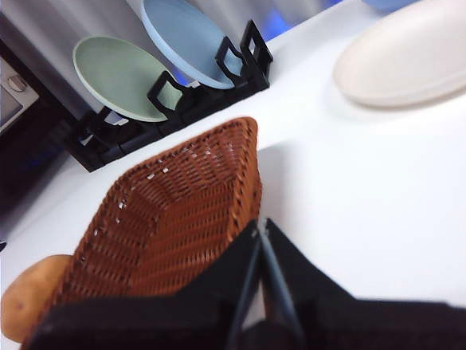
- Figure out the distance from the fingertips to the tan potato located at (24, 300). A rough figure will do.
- Around 0.34 metres to the tan potato located at (24, 300).
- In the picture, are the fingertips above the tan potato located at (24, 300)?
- Yes.
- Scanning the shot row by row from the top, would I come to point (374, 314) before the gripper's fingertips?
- No.
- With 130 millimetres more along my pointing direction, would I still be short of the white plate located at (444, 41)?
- Yes.
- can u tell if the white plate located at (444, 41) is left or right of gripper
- I'm going with right.
